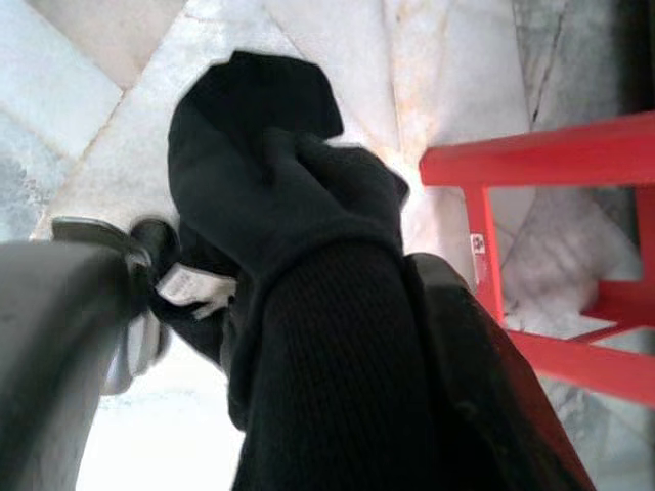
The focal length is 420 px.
[INFO] nearer the camera, point (x=570, y=253) or point (x=271, y=289): Point (x=271, y=289)
[INFO] point (x=116, y=459) camera distance: 0.596 m
[INFO] point-to-point distance point (x=271, y=289)–point (x=483, y=29): 0.787 m
[INFO] z offset point (x=483, y=29) from point (x=447, y=305): 0.640 m
[INFO] point (x=428, y=345) depth: 0.063 m
[INFO] point (x=542, y=233) camera depth: 0.771 m
[INFO] spatial distance point (x=447, y=305) to point (x=116, y=459): 0.696 m
